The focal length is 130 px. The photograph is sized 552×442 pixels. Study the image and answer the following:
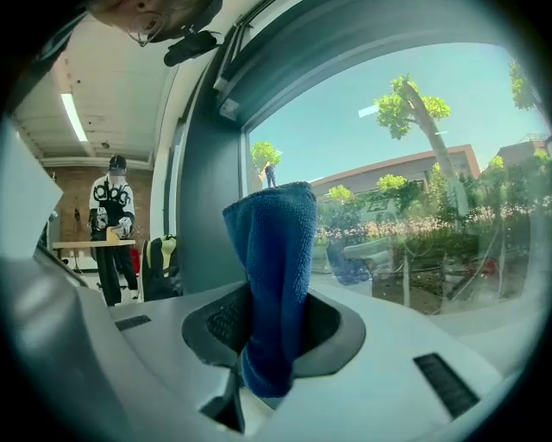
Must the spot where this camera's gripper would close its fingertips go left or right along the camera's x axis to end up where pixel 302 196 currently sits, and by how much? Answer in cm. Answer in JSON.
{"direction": "right", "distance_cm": 2.4}

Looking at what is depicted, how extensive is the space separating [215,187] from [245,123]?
0.599ft

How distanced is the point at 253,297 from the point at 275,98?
321 millimetres

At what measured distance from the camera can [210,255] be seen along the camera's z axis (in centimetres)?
19.9

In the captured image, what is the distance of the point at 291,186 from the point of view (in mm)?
84

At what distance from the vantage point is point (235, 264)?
0.23m

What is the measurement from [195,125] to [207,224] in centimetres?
19.5

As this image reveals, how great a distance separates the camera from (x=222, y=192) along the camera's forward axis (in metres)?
0.23

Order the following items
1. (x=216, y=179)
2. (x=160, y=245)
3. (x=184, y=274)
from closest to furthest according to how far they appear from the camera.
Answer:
1. (x=184, y=274)
2. (x=216, y=179)
3. (x=160, y=245)

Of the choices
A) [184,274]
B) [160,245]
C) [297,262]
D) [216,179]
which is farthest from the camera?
[160,245]

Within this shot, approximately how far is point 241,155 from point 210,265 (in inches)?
9.35

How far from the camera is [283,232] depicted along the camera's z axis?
77mm

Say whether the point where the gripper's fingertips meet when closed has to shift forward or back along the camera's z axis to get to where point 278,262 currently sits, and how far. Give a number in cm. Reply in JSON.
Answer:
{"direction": "back", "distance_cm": 3.1}

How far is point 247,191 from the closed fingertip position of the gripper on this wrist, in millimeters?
208

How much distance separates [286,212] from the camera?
7.8 centimetres

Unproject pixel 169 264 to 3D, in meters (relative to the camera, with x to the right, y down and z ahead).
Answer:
(-0.580, 0.249, 0.571)

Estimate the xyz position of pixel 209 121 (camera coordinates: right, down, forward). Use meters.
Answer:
(-0.142, -0.206, 0.220)

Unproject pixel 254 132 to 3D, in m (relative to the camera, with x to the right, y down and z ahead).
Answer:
(-0.054, -0.212, 0.284)

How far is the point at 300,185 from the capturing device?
8.4 centimetres

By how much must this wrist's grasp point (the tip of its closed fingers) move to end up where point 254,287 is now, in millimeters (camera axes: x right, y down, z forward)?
(-7, -9, -29)

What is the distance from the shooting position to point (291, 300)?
6.9 centimetres

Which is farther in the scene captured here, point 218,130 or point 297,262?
point 218,130

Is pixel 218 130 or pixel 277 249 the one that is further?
pixel 218 130

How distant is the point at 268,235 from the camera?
0.08 metres

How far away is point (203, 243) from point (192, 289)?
0.251ft

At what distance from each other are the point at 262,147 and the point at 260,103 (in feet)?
0.32

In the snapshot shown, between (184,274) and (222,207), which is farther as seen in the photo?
(222,207)
